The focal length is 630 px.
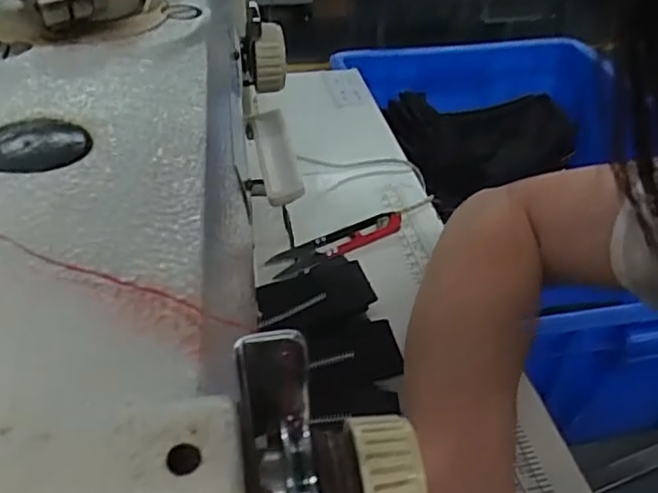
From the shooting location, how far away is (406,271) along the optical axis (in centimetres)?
43.2

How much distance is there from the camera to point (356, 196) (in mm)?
506

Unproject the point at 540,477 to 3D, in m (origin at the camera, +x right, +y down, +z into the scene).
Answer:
(0.105, 0.115, 0.312)

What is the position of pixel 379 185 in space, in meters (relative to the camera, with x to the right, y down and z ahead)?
(0.041, -0.050, 0.515)

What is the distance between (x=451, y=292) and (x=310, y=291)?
3.34 inches

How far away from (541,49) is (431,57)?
6.52 inches

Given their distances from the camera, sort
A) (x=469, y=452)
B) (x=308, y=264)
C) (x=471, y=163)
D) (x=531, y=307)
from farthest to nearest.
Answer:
(x=471, y=163), (x=308, y=264), (x=531, y=307), (x=469, y=452)

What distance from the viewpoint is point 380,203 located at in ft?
1.656

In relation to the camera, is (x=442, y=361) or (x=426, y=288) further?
(x=426, y=288)

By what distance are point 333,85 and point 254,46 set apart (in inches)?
11.58

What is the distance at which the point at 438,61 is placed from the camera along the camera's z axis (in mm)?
903

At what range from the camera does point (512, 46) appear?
36.75 inches

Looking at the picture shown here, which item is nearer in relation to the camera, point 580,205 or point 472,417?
point 472,417

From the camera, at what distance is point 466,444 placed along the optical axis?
0.853 ft

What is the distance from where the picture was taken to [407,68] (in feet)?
2.956

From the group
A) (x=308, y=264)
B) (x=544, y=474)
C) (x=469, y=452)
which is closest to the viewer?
(x=469, y=452)

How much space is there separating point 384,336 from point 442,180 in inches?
20.89

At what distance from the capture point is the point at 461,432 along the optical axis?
263mm

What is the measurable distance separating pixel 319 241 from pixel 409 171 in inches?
5.05

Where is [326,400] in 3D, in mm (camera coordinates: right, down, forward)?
(-1, 85, 345)

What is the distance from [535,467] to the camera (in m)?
0.314

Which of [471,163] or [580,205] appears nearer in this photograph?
[580,205]

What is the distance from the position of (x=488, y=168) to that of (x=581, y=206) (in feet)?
1.743
